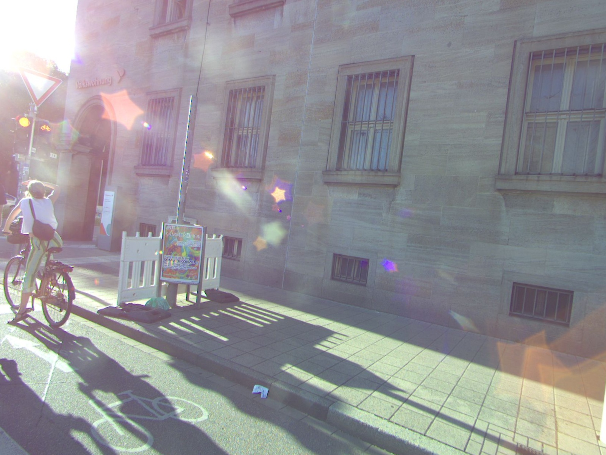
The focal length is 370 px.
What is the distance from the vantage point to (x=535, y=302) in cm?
585

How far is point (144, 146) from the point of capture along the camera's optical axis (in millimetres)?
11557

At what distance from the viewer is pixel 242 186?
9.29 meters

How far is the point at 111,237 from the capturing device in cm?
1152

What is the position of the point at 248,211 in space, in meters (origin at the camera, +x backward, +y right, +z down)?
(-9.10, -1.32, -0.38)

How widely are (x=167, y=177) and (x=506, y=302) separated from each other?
8.98 m

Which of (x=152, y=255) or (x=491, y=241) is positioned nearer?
(x=152, y=255)

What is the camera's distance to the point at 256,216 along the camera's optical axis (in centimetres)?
894

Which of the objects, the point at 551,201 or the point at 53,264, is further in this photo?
the point at 551,201

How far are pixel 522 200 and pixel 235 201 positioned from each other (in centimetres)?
625

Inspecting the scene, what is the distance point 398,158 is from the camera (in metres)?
7.10

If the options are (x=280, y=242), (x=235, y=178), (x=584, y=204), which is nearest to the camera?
(x=584, y=204)

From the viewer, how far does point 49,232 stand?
4.80 meters

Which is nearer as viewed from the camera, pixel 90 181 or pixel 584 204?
pixel 584 204

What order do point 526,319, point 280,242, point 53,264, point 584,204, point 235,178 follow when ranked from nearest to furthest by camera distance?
point 53,264, point 584,204, point 526,319, point 280,242, point 235,178

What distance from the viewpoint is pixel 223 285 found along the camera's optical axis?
8.17 m

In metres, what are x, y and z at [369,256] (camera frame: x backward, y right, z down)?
(-7.29, 1.31, 0.55)

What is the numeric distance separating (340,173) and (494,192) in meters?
2.90

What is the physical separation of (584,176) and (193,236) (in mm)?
6074

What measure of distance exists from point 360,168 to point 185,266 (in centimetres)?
406

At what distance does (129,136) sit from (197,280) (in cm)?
803

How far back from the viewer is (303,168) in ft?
27.4

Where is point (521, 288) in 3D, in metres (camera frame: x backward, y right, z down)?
(-5.97, 3.58, 0.96)
